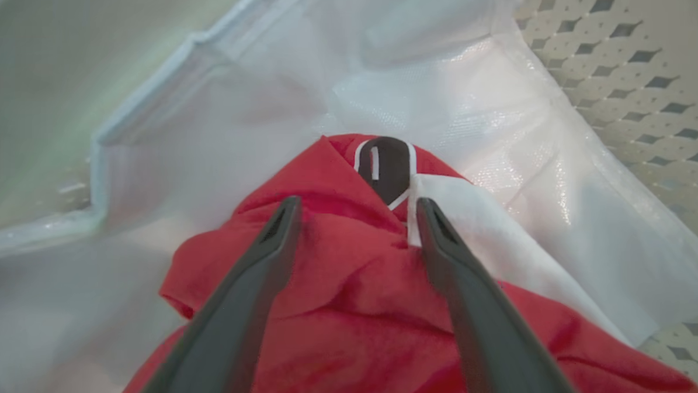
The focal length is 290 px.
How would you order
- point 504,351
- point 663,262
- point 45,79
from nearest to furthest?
point 504,351, point 663,262, point 45,79

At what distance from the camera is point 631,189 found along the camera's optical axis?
0.14 meters

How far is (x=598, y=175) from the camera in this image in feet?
0.46

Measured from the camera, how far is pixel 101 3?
175 mm

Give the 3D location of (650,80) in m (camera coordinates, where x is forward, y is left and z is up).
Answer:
(0.105, -0.121, 0.046)

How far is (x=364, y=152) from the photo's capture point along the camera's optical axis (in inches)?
5.44

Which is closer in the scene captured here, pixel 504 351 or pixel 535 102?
pixel 504 351

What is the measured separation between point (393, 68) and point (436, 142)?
0.148 ft

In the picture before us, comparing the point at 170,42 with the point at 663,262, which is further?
the point at 170,42

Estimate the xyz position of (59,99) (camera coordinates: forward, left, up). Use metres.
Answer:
(0.178, 0.191, 0.064)

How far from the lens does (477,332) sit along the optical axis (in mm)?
64

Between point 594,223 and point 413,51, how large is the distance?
0.13 meters

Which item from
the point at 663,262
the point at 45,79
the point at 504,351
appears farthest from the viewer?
the point at 45,79

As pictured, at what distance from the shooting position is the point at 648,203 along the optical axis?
0.433 ft

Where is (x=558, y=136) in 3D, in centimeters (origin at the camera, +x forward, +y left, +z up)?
(14.9, -11.3, 3.2)

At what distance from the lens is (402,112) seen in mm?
151

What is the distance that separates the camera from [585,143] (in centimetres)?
14.5

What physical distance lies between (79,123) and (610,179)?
317 mm

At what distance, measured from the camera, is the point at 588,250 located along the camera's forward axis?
13.9 centimetres

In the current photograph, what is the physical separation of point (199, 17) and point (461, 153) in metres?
0.19

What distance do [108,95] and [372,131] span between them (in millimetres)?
177

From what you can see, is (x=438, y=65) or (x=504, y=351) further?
(x=438, y=65)

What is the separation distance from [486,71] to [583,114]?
0.174 ft
